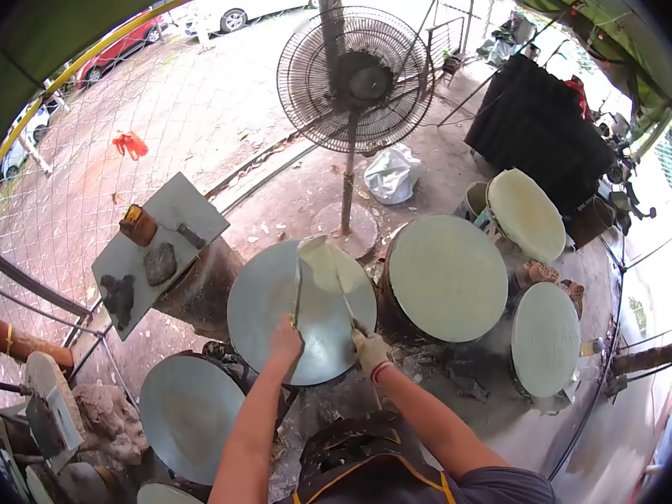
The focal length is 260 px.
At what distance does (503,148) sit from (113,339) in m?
3.392

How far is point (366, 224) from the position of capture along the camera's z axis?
1.706 m

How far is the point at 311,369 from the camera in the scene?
1.941 feet

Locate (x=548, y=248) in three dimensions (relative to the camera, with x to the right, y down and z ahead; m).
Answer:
(0.783, -0.017, 0.711)

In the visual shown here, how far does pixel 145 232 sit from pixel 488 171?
248.5cm

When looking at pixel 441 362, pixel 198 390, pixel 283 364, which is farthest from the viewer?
pixel 441 362

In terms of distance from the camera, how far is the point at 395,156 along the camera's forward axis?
5.692ft

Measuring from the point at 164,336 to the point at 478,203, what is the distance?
210.3 centimetres

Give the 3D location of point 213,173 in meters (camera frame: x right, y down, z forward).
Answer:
(-1.074, -0.694, 2.008)

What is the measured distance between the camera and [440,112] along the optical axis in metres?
2.528

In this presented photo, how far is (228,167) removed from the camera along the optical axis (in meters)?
2.017

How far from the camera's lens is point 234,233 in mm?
1649

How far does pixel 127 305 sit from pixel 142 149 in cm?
126.4

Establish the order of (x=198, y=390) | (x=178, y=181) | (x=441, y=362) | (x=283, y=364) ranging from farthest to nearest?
(x=441, y=362), (x=178, y=181), (x=198, y=390), (x=283, y=364)

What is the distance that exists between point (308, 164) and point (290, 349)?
5.505ft

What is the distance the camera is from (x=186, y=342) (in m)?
1.325

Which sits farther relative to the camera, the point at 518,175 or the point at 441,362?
the point at 441,362

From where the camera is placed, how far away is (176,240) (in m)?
0.623

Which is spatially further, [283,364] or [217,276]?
[217,276]

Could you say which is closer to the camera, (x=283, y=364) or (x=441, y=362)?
(x=283, y=364)

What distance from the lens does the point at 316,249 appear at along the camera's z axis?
0.682 m

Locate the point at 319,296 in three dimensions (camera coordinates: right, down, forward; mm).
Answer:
(-42, 114, 649)

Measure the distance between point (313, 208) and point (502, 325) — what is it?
1.400 m
